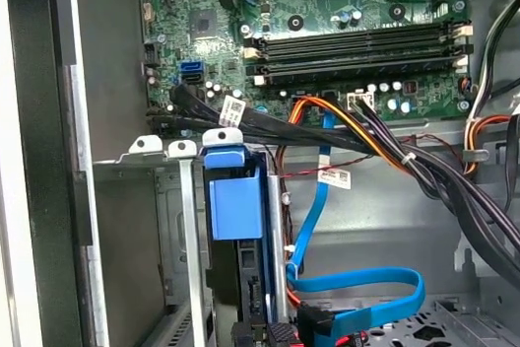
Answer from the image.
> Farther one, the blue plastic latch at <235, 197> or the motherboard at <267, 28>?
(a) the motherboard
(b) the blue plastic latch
a
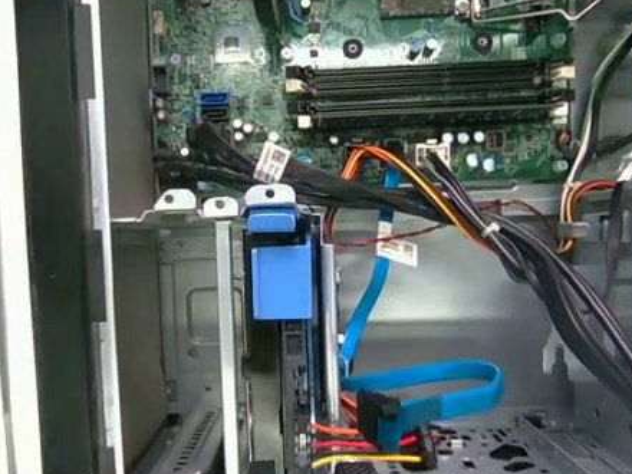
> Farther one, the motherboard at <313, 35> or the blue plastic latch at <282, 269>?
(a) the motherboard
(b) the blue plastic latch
a
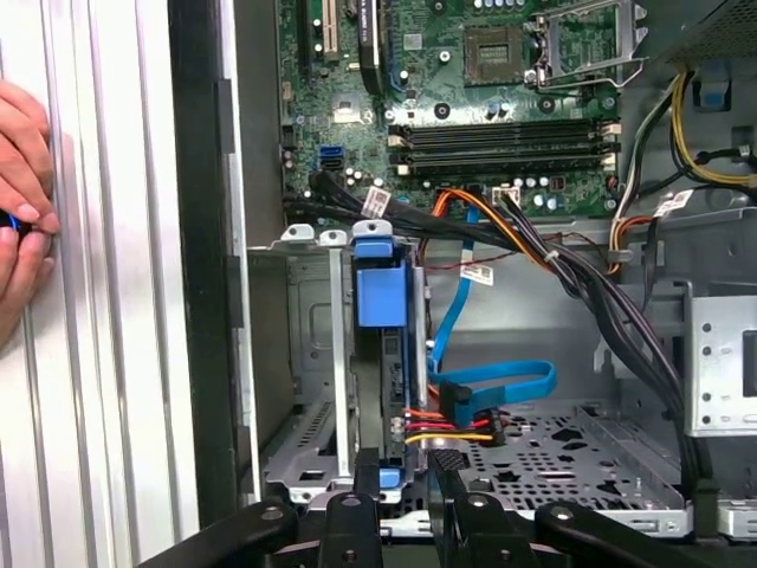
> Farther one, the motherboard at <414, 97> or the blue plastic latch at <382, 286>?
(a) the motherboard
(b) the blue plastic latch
a
